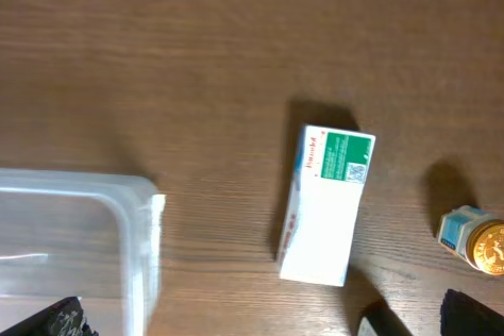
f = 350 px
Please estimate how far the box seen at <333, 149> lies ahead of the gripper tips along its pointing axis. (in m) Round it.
Roughly 0.17 metres ahead of the tips.
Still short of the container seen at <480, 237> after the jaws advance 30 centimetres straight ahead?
no
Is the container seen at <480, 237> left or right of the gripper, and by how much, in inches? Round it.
6 inches right, roughly.
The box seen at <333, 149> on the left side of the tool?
no
